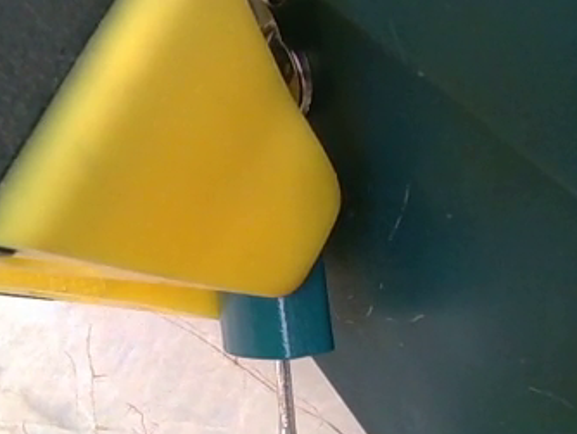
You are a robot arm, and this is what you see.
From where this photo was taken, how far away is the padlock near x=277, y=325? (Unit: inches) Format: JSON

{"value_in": 3.3}

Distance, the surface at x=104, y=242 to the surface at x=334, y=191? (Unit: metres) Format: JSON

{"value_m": 0.034}

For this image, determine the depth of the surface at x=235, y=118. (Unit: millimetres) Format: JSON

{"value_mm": 63}

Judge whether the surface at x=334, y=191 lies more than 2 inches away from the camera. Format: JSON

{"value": true}

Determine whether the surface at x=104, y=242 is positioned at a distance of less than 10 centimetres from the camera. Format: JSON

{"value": true}

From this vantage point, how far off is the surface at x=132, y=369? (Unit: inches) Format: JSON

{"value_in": 7.1}

